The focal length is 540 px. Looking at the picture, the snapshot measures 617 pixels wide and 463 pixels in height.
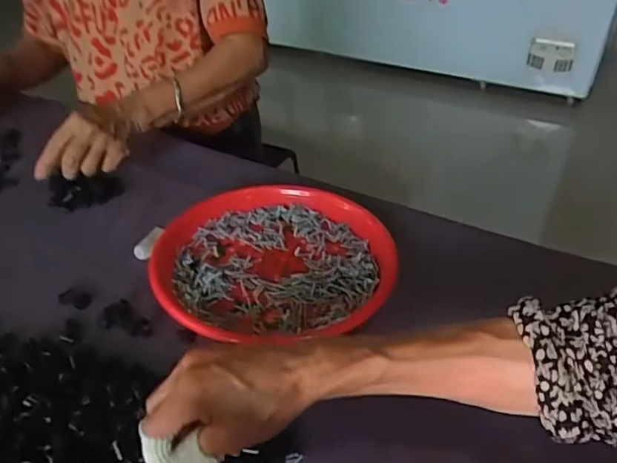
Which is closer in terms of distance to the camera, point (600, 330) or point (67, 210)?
point (600, 330)

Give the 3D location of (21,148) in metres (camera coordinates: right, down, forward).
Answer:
(-0.405, -0.116, 0.760)

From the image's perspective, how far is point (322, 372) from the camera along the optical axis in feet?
1.083

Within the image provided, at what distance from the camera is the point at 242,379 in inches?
12.77

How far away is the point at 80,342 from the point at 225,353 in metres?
0.199

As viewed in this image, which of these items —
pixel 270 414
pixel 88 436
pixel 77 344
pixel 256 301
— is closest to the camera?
pixel 270 414

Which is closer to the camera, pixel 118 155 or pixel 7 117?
pixel 118 155

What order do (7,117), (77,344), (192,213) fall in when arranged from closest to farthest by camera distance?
1. (77,344)
2. (192,213)
3. (7,117)

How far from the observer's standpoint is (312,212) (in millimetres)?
623

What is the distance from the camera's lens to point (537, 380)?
0.332 m

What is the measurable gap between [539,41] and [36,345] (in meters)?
1.875

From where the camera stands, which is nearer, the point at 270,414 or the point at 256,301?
the point at 270,414

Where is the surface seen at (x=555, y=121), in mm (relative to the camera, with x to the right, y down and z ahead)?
(952, -425, 2082)

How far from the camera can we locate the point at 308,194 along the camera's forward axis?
630 millimetres

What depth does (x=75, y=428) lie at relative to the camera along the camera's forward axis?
1.235 feet

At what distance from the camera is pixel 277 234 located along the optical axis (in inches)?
23.67

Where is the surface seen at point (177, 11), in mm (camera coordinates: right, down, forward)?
(-183, -308, 756)

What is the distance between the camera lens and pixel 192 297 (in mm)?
501

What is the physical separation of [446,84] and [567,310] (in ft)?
6.891

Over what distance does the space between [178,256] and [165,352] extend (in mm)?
126

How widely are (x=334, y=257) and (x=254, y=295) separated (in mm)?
98

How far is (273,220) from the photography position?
621 millimetres

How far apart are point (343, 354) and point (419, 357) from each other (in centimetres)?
4.8
